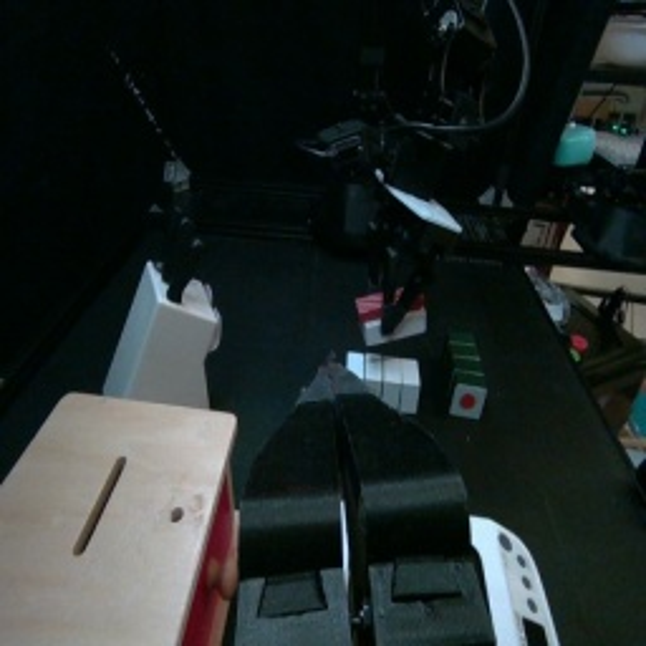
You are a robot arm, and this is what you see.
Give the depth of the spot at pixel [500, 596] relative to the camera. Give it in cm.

It's about 32.0 cm away.

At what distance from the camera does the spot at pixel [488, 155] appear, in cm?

90.1 cm.

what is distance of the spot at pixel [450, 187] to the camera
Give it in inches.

The spot at pixel [450, 187] sits about 36.5 in away.

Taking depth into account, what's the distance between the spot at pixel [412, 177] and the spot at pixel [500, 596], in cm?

Approximately 30.3 cm.

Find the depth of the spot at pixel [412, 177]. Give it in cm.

41.5 cm from the camera.

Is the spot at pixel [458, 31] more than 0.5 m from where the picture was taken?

No.

